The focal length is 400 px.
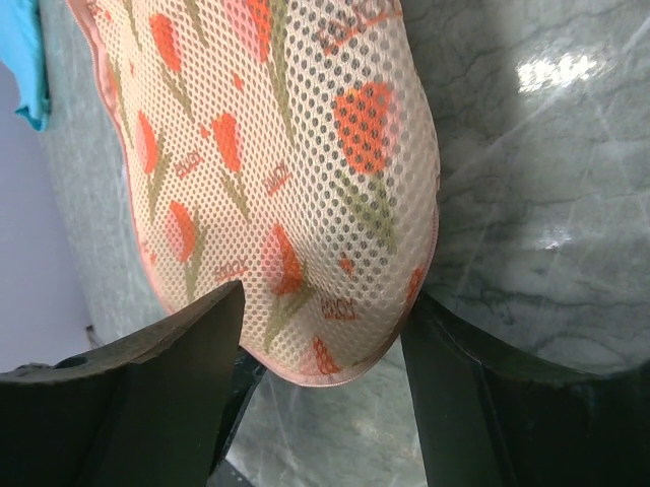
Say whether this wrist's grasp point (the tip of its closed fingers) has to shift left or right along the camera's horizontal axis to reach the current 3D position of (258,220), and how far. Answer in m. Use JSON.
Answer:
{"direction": "left", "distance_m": 0.023}

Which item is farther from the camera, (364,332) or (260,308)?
(260,308)

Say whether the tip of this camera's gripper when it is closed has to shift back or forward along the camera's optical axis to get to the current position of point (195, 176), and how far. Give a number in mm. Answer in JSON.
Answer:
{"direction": "forward", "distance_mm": 21}

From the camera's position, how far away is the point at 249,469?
0.320 metres

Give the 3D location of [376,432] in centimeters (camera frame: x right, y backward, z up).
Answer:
(2.0, -18.7, -9.0)

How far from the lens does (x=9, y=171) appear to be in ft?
2.084

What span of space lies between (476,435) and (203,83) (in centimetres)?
14.4

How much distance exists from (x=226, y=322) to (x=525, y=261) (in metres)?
0.093

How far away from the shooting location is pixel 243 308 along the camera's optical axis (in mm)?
151

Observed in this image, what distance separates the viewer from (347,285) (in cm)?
12.4

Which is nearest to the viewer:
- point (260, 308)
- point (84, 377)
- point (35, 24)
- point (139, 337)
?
point (84, 377)

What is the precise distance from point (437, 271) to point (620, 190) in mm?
60

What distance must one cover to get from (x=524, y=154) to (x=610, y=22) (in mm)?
34

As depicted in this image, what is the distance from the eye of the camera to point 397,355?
0.164m

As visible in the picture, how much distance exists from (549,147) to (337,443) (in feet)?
0.596

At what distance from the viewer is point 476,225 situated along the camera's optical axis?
0.125 metres

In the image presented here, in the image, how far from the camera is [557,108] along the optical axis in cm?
10.1

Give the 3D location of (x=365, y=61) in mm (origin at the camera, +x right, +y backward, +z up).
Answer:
(8, -100, 45)

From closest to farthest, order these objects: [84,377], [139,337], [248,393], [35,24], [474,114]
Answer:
1. [84,377]
2. [139,337]
3. [474,114]
4. [248,393]
5. [35,24]

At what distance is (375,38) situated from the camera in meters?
0.097

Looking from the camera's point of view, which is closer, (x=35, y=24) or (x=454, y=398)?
(x=454, y=398)

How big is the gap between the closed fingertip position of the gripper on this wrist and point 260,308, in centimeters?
2.7

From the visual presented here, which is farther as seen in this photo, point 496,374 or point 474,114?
point 474,114

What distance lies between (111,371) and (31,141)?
0.767 meters

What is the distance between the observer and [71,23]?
1.202 ft

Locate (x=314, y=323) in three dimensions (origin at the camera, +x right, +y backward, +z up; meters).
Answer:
(-0.007, -0.139, -0.029)

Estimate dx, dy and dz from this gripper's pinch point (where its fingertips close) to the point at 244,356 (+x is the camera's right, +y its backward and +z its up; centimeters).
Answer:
(-3.8, -4.4, -3.7)
